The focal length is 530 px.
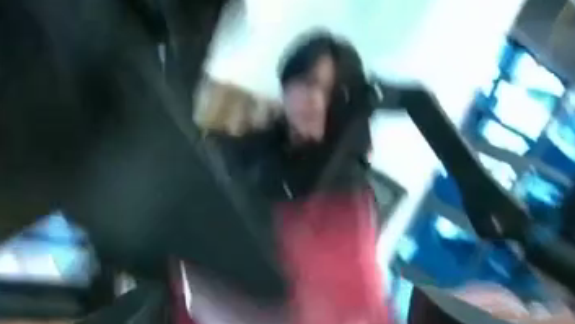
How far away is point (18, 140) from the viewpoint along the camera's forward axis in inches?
4.38

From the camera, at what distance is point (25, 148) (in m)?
0.112

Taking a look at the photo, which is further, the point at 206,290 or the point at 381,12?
the point at 381,12

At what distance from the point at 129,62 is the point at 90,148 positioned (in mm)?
21

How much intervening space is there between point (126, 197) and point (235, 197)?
0.024 metres

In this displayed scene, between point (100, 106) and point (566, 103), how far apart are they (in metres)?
4.433

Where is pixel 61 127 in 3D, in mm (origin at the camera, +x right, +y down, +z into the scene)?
(-50, -8, 113)

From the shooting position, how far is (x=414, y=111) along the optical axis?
0.715 meters

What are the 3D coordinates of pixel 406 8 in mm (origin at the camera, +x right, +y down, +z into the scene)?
(684, -887, 3269)

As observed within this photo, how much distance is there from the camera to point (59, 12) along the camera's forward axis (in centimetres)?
11.0

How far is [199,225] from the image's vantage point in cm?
11.1

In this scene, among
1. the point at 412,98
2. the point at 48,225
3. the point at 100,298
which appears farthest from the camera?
the point at 412,98

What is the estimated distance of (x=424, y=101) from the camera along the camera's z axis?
2.337 feet

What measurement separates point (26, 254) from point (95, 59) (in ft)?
2.315

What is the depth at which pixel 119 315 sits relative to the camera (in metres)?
0.083

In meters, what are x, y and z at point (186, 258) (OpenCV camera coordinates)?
(-0.022, 0.021, 0.111)

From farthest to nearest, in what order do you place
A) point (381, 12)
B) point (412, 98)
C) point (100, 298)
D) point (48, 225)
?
point (381, 12)
point (412, 98)
point (100, 298)
point (48, 225)

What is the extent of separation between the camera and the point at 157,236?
0.111 metres

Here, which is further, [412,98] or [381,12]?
[381,12]

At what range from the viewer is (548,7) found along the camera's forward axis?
389.9 cm

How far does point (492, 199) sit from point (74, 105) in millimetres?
609

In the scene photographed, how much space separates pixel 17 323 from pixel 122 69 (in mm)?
574
